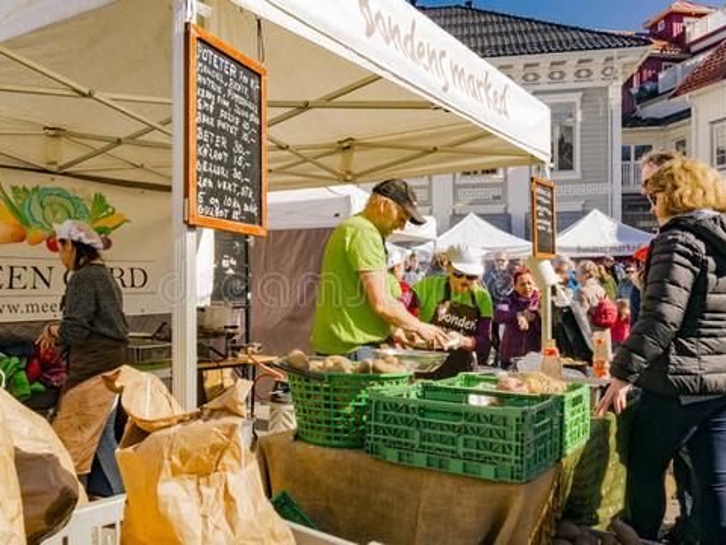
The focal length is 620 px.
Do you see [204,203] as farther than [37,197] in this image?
No

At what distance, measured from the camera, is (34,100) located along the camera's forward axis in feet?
14.7

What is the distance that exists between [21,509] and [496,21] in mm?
25409

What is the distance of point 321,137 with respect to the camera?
5.63 metres

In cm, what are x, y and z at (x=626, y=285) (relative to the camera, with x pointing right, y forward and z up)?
(513, 1217, -25)

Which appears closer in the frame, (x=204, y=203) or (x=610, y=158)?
(x=204, y=203)

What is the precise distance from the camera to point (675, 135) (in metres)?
26.6

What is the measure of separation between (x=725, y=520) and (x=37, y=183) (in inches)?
246

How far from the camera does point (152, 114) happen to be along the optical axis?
4.89 metres

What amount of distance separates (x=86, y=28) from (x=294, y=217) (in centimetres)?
475

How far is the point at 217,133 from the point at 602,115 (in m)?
20.7

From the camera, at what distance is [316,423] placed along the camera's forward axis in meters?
2.54

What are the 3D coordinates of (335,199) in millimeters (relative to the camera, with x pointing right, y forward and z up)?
(-352, 7676, 913)

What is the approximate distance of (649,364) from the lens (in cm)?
282

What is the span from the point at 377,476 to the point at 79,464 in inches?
94.9

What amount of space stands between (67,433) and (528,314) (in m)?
4.95

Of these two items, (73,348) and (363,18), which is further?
(73,348)

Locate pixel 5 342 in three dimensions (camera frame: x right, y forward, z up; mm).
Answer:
(-3283, 5569, -645)

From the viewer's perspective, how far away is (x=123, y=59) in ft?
12.2

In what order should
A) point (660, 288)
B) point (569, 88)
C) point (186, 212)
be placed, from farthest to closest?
1. point (569, 88)
2. point (660, 288)
3. point (186, 212)

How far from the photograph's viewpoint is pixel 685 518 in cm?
362

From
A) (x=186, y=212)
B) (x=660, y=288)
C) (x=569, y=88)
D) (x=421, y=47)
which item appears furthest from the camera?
(x=569, y=88)

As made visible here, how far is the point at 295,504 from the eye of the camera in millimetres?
2384
